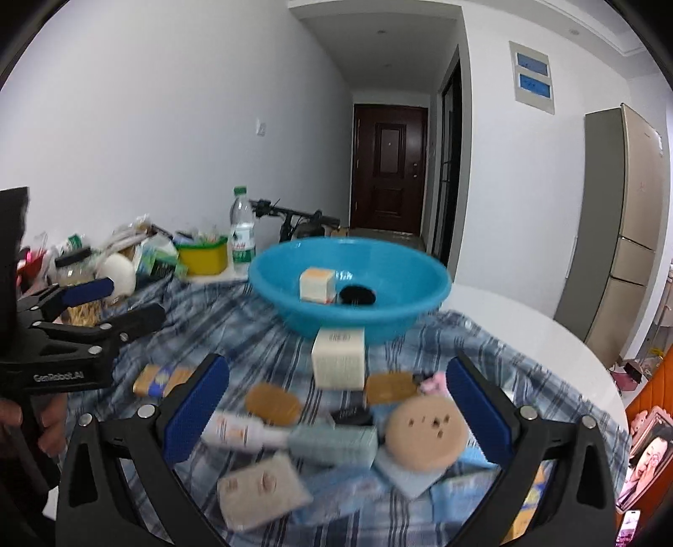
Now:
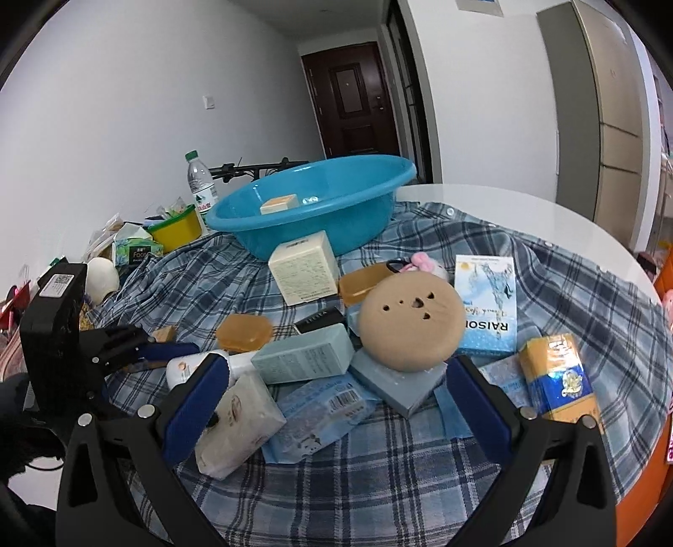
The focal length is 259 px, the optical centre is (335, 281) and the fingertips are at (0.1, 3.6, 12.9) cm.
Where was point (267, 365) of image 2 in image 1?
[302, 450]
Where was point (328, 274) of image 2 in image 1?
[361, 375]
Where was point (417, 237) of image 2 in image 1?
[436, 347]
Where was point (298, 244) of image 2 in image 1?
[339, 339]
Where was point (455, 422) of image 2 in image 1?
[441, 511]
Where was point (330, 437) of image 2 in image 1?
[347, 511]
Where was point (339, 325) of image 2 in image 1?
[372, 430]
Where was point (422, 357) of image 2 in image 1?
[429, 463]
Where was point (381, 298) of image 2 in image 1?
[409, 413]
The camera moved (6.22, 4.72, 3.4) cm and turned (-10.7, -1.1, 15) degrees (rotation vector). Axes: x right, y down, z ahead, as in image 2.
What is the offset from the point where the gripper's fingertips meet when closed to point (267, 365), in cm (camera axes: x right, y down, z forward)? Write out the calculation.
Same point in image 1: (302, 450)
Lens distortion: too large to triangulate
Depth by eye ≈ 19.2 cm
Right of the camera ≈ -5.4 cm
Down from the camera ≈ 6.6 cm
From the fingertips = (right, down, depth) - fingertips = (-5.4, 6.6, 19.2) - (0.1, 3.6, 12.9) = (-5.5, 3.0, 6.3) cm
Between the fingers? no
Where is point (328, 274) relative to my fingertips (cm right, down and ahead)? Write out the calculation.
Same point in image 1: (361, 375)
Lens distortion: small
With the camera's turn undone = (361, 375) rotated by (10.7, 1.1, -15) degrees = (381, 314)
Parallax in x = 381 - 328 = 53 px
Pixels from centre = 381 - 335 = 46 px
Depth = (focal length * move right - pixels from centre * move ahead) / parallax = (259 * 6.22 - 46 * 3.4) / 53 = (1610.98 - 156.4) / 53 = 1454.58 / 53 = 27.4 cm
Right of the camera = (x - centre x) * depth / focal length = (328 - 335) * 27.4 / 259 = -0.7 cm
Down from the camera = (y - centre y) * depth / focal length = (274 - 281) * 27.4 / 259 = -0.7 cm
From the fingertips = (right, down, depth) - fingertips = (-0.7, -0.7, 27.4) - (0.1, 3.6, 12.9) = (-0.8, -4.3, 14.5) cm
Between the fingers? no
